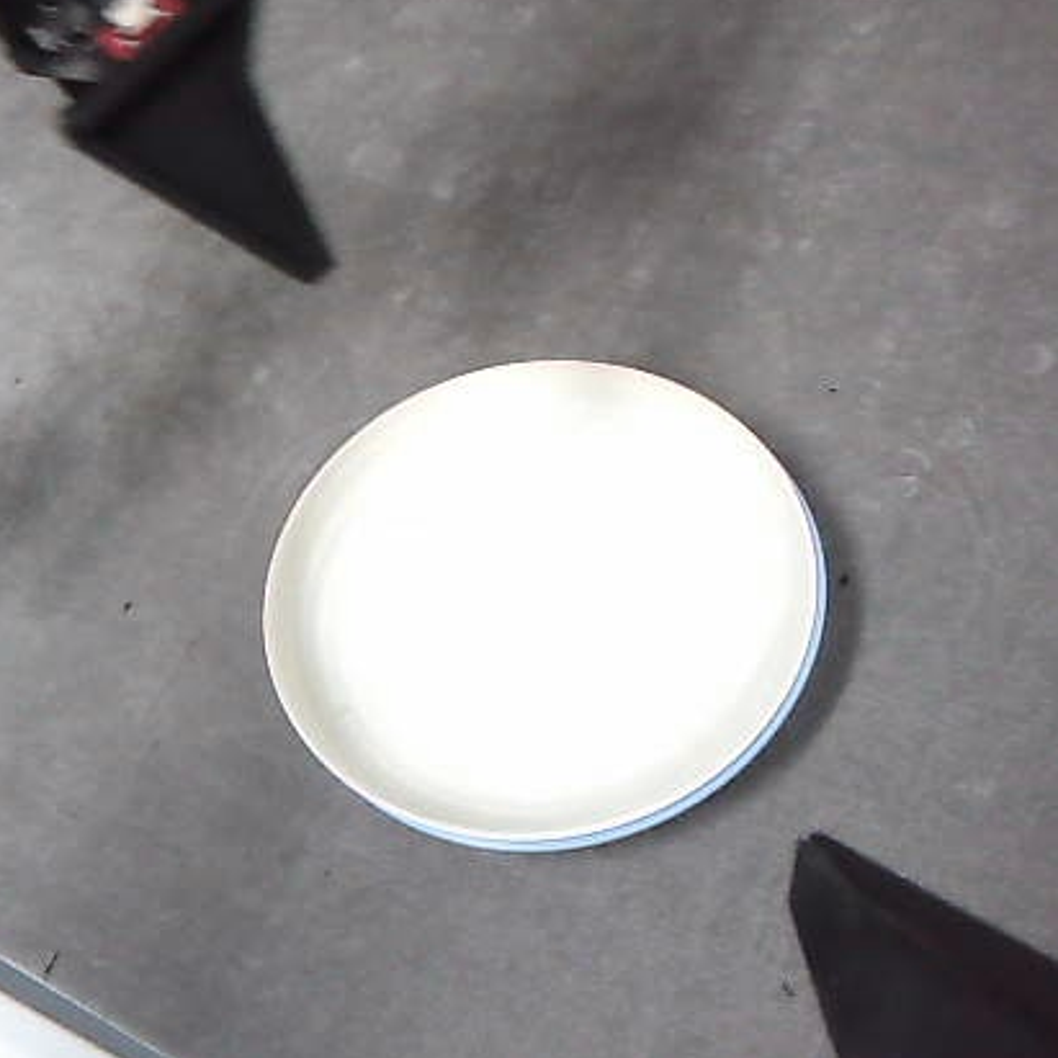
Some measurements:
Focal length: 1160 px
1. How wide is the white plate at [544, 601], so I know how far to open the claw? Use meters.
0.201 m
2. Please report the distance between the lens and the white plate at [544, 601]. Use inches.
17.8 in
